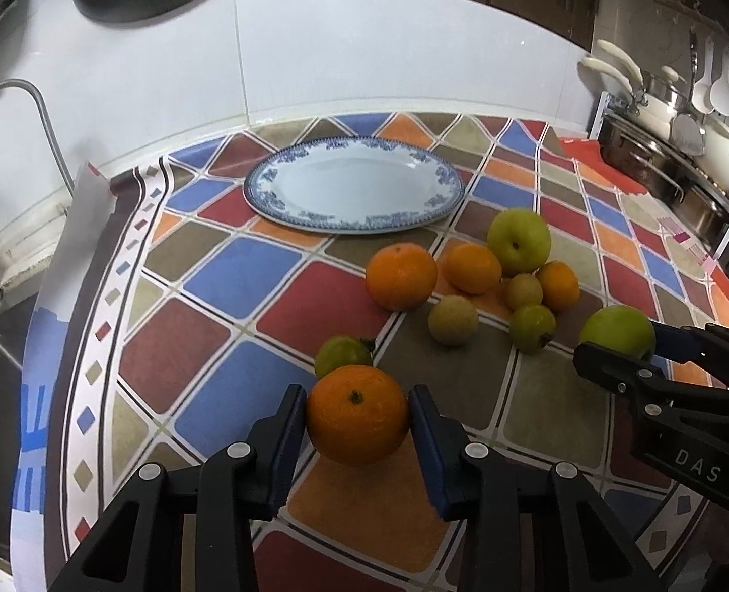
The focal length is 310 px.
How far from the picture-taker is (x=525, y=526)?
9.8 centimetres

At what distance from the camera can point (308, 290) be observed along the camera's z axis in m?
0.198

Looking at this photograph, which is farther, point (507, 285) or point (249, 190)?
point (249, 190)

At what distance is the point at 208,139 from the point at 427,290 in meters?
0.336

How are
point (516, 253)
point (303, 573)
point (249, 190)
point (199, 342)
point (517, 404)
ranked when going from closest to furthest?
point (303, 573) < point (517, 404) < point (199, 342) < point (516, 253) < point (249, 190)

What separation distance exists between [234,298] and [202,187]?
20.2 centimetres

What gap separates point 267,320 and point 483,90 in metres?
0.497

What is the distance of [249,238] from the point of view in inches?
9.31

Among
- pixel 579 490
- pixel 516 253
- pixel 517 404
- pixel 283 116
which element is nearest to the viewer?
pixel 579 490

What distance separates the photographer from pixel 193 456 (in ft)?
0.394

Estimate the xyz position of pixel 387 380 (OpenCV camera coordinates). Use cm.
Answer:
(0.8, 3.0, 10.8)

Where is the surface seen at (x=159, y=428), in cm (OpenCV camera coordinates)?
(-11.0, 7.0, 12.8)

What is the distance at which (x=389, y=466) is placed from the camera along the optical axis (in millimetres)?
124

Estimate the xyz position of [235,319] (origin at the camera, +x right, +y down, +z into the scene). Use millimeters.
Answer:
(-80, 14, 180)

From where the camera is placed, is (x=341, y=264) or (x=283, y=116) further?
(x=283, y=116)

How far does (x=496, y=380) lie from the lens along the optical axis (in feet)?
0.507

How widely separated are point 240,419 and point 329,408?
0.068 metres

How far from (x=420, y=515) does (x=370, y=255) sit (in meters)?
0.169

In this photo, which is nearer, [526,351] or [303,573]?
[303,573]

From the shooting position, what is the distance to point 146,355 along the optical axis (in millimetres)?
159

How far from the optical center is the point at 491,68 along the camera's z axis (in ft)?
1.234

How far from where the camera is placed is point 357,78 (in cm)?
34.5

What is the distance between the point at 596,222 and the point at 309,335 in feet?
1.154
